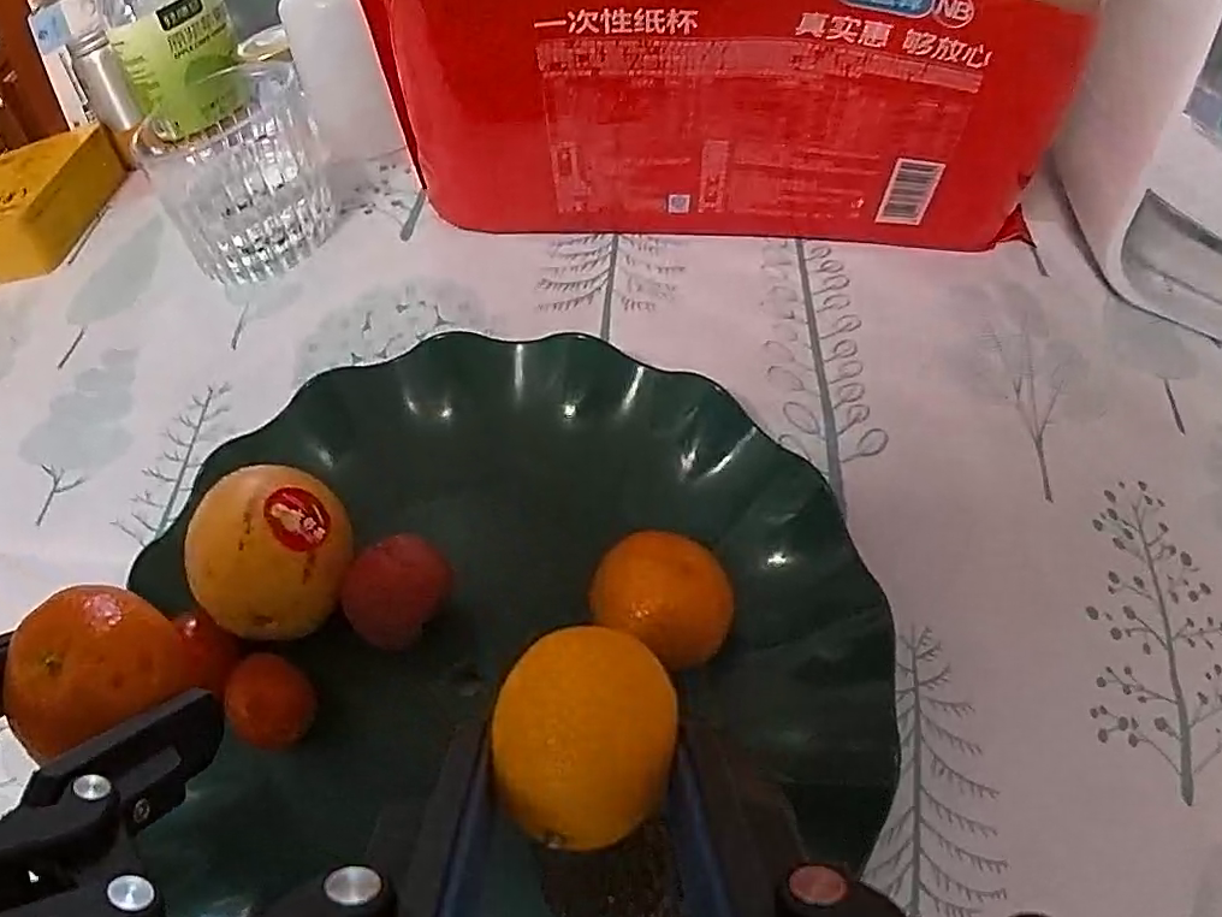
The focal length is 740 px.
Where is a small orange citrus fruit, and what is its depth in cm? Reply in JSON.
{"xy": [662, 586], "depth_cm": 19.3}
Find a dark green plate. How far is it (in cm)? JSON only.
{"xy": [521, 461], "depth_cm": 24.2}
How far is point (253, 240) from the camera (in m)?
0.306
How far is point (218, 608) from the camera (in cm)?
19.4
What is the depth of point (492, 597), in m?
0.226
